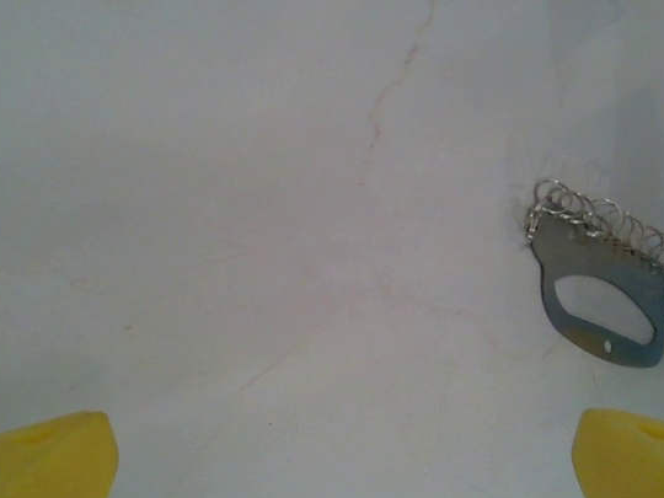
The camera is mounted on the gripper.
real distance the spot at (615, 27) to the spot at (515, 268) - 27.1 centimetres
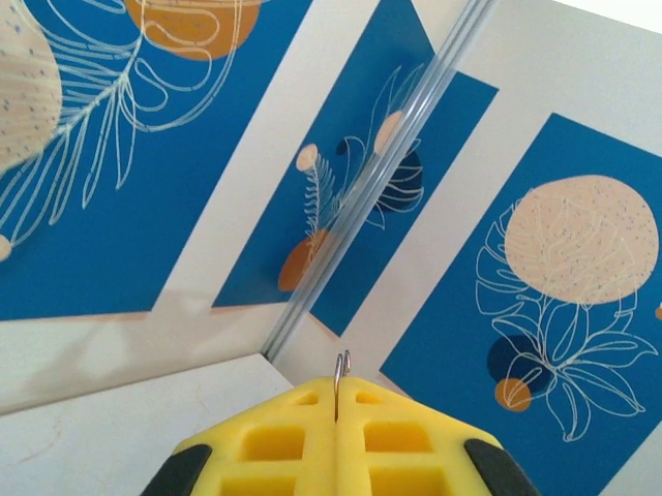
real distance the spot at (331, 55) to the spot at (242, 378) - 60.8 centimetres
